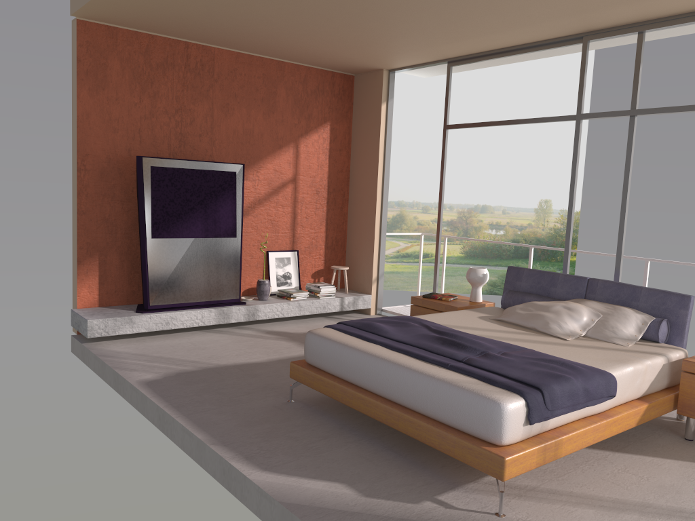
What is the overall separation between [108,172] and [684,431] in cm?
566

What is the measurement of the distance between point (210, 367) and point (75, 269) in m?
1.99

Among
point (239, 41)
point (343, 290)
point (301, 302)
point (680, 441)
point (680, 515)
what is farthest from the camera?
point (343, 290)

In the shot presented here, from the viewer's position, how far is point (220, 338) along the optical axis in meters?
6.32

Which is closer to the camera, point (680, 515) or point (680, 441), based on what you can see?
point (680, 515)

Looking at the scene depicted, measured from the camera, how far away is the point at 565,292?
17.4ft

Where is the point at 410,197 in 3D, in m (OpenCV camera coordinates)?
(2.56, -2.59, 24.56)

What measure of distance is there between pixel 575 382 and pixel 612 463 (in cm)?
74

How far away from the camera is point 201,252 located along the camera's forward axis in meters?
6.47

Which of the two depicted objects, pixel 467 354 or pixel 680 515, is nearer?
pixel 680 515

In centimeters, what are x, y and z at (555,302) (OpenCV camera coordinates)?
(170, 35, 491)

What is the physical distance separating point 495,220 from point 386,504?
22.5 meters

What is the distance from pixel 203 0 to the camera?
5137 mm

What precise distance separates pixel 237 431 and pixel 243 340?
2394 mm

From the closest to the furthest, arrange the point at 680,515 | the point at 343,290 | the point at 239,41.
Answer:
the point at 680,515, the point at 239,41, the point at 343,290

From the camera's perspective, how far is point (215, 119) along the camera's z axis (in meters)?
6.87

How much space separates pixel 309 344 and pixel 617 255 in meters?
2.98

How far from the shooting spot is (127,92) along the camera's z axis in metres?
6.24

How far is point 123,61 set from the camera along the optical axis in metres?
6.18

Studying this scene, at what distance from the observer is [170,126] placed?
21.5 ft

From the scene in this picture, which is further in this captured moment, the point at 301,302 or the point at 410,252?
the point at 410,252

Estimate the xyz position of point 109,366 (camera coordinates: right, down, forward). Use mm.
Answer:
(-2053, 917, 5194)

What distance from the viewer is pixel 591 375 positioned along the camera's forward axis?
11.7 feet
